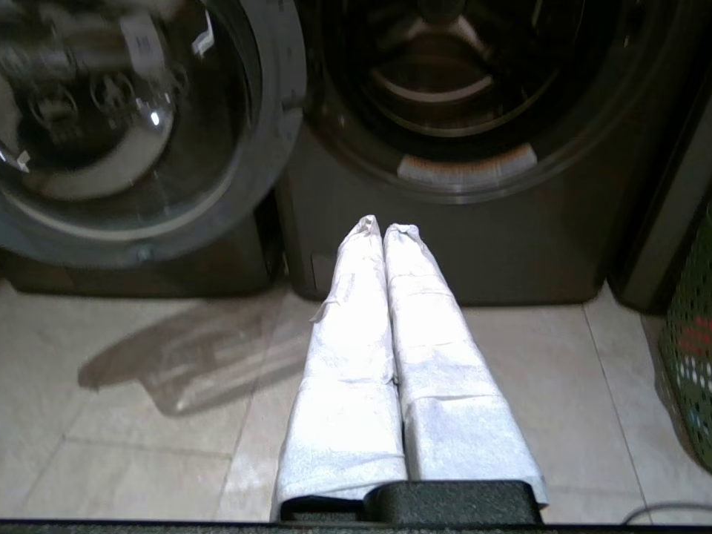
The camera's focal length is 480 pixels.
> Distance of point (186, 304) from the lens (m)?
roughly 1.116 m
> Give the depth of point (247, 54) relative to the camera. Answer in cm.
roughly 65.6 cm
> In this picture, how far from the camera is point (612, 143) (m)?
roughly 0.809 m
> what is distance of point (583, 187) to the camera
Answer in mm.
roughly 864 mm
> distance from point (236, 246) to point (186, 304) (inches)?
roughly 8.5 in
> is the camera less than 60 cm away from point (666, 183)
no
